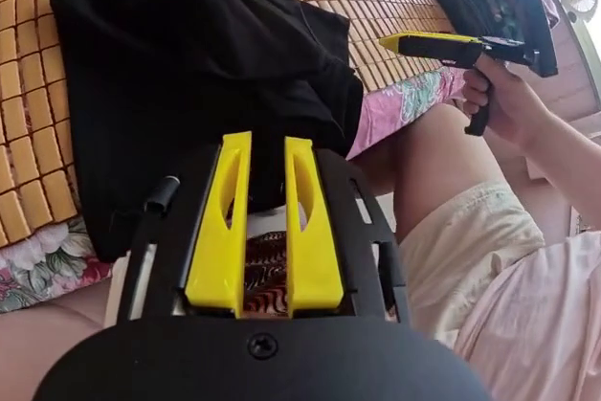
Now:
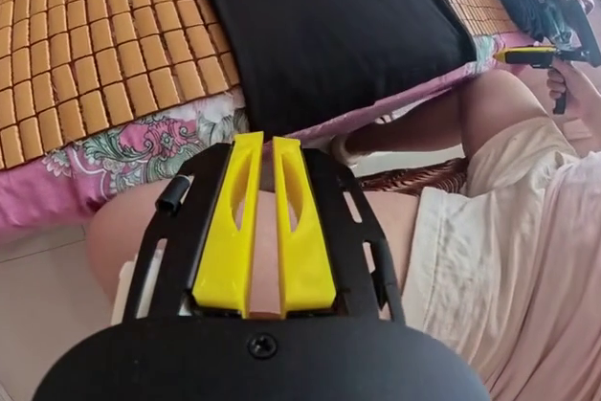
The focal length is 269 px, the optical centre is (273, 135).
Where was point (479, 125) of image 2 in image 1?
[418, 191]
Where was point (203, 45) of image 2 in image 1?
[3, 174]
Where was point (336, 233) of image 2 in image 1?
on the gripper
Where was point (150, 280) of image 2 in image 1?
on the gripper
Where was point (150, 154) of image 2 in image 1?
out of view
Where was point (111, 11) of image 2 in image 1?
out of view
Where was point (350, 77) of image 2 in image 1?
hidden
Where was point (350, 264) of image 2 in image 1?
on the gripper
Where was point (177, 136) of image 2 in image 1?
out of view
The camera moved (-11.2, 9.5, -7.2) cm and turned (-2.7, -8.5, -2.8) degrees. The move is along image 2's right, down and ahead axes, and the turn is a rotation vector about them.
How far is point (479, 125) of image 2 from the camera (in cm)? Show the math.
Match in image 1: (418, 191)
Lens distortion: too large to triangulate
Depth ≈ 38.5 cm
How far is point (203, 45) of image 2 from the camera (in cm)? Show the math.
Match in image 1: (3, 174)
Lens distortion: too large to triangulate
Depth ≈ 23.6 cm
